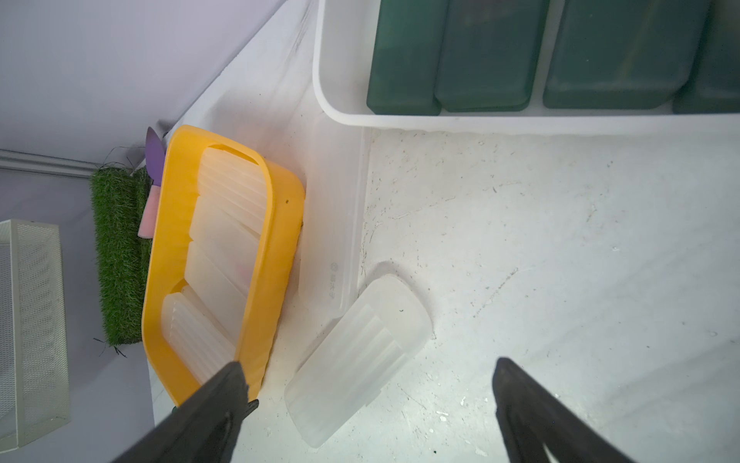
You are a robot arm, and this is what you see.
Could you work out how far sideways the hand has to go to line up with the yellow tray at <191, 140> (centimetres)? 25.9 centimetres to the left
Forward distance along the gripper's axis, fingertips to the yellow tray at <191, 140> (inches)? approximately 12.9 inches
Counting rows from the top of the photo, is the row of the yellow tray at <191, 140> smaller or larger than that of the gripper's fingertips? smaller
